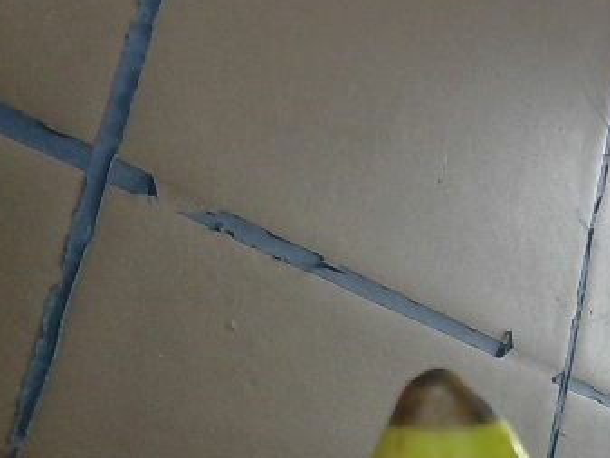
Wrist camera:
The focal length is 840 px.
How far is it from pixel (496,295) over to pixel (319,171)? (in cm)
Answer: Looks like 17.4 cm.
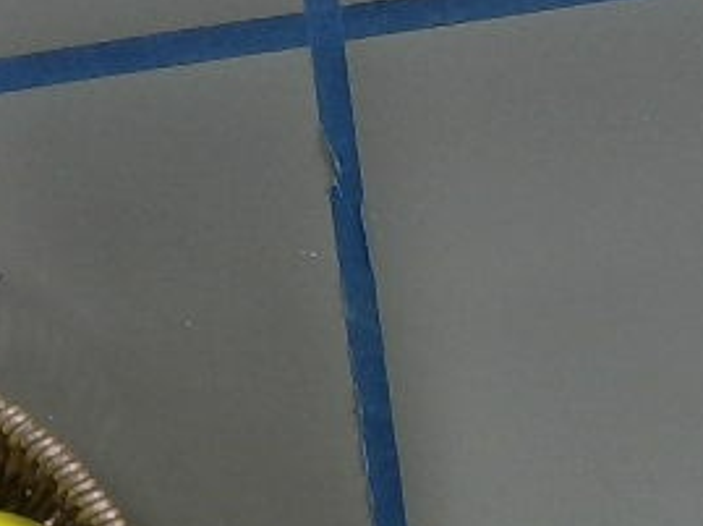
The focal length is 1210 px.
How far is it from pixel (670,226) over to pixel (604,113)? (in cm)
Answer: Looks like 3.7 cm.
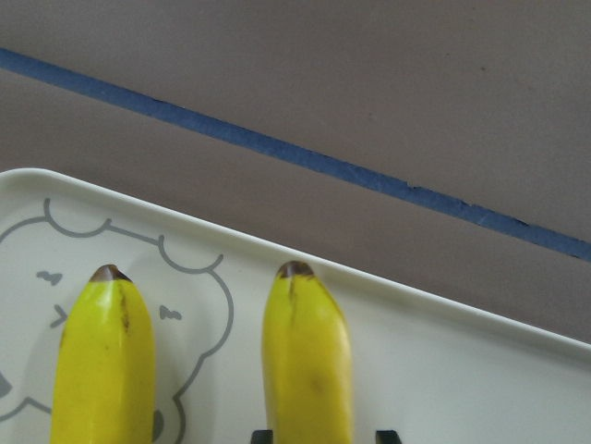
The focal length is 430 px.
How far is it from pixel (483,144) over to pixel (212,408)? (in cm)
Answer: Looks like 18.9 cm.
